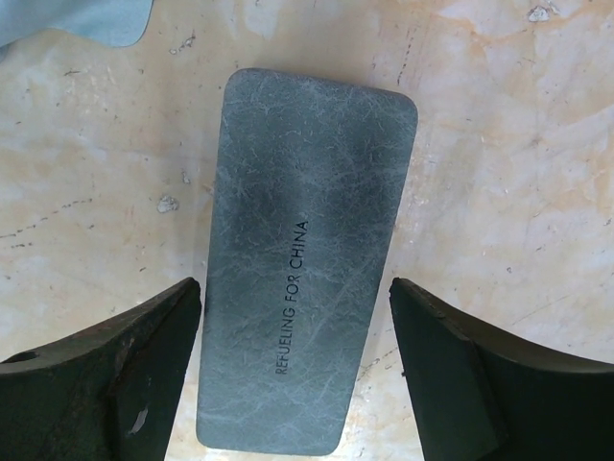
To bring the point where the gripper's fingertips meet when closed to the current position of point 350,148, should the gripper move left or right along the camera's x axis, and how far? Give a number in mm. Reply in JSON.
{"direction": "right", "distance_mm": 18}

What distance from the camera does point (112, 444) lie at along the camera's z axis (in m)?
0.08

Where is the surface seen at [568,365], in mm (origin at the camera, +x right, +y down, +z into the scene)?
(45, 23, 64)

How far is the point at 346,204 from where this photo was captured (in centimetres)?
13.2

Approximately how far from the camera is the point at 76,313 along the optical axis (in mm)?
179

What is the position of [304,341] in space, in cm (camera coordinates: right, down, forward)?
(-0.1, 4.3, 15.0)

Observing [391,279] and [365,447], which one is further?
[365,447]

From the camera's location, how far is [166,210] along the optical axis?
16.5cm

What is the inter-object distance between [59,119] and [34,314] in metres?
0.10

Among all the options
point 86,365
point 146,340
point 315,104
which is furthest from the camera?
point 315,104

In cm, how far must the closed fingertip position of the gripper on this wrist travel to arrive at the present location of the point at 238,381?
4.8

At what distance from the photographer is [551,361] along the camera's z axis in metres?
0.07

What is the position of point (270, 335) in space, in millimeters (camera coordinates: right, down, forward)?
(-15, 40, 148)

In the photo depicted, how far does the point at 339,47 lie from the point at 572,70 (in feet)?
0.32

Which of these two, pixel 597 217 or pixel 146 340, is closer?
pixel 146 340

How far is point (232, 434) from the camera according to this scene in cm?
16.4

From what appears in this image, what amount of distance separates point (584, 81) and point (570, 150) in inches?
1.12

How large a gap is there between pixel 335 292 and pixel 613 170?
14.0 centimetres

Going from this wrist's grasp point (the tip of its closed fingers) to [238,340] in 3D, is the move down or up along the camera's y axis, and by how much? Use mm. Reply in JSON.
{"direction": "down", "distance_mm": 22}

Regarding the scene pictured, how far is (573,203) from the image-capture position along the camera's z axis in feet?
0.57

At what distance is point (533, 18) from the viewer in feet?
0.48

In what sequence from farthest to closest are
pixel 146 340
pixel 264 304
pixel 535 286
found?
pixel 535 286
pixel 264 304
pixel 146 340

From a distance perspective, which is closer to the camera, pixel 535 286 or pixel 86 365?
pixel 86 365

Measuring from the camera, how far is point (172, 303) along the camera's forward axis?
0.381 ft

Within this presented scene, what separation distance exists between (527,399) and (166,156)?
14.8 cm

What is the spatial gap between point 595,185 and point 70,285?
24.8 centimetres

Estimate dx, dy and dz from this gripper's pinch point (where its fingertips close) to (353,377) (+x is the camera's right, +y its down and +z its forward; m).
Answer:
(0.023, 0.041, 0.009)
